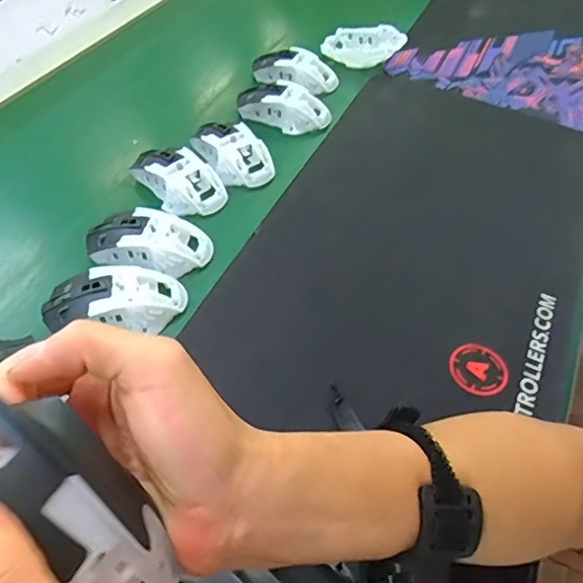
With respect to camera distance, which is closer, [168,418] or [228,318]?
[168,418]

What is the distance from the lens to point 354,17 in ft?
4.619

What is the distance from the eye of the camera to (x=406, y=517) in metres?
0.251

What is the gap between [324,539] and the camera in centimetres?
23.1

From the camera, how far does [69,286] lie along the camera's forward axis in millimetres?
475

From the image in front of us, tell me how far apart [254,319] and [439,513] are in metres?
0.251

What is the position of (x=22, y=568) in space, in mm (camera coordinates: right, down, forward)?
(-73, 75, 149)

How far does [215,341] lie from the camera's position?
1.508ft

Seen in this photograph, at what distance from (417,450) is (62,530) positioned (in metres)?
0.166

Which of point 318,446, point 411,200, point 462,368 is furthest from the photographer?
point 411,200

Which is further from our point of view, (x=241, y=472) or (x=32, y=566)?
(x=241, y=472)

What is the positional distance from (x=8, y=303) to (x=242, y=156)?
271mm

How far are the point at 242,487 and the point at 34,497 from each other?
7.2 cm

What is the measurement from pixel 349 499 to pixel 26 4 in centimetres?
95.0

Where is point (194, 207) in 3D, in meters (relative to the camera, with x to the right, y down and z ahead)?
(-0.097, -0.084, 0.552)

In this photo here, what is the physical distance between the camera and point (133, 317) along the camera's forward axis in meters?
0.453

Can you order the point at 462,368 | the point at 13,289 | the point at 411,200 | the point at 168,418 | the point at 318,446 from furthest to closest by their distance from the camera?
the point at 411,200
the point at 13,289
the point at 462,368
the point at 318,446
the point at 168,418

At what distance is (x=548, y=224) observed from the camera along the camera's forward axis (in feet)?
1.865

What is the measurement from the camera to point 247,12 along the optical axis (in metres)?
1.659

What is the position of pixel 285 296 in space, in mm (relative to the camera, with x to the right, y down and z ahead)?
(-5, 4, 481)

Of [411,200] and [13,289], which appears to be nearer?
[13,289]

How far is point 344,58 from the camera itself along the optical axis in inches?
29.59

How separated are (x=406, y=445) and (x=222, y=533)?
10.5 centimetres
